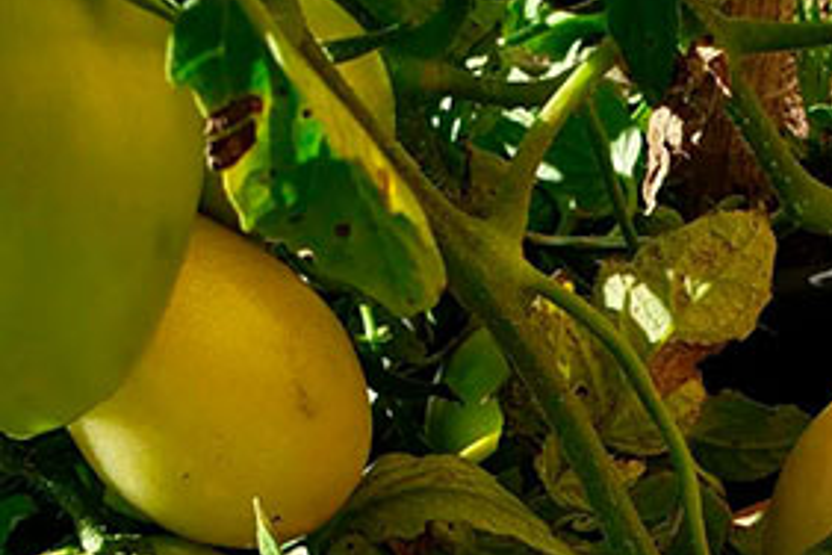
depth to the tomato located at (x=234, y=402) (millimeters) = 448
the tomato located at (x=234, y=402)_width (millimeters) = 53
